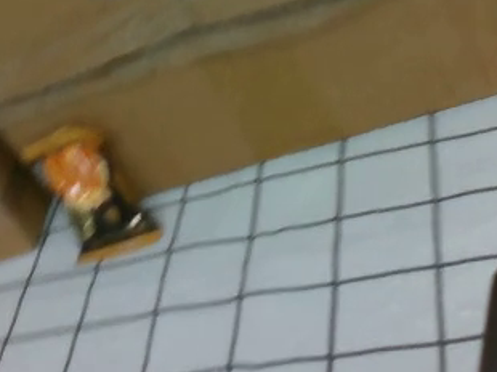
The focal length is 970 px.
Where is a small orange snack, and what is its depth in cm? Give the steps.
Location: (71, 161)
Edges: (57, 130), (124, 252)
Apparent size = √((124 − 57)² + (252 − 130)²) = 139 px
True size ≈ 7.7 cm
Distance = focal length × true size / apparent size = 970 × 7.7 / 139 = 53.7 cm
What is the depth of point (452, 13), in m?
0.461
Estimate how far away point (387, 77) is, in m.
0.491
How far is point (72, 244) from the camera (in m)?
0.568
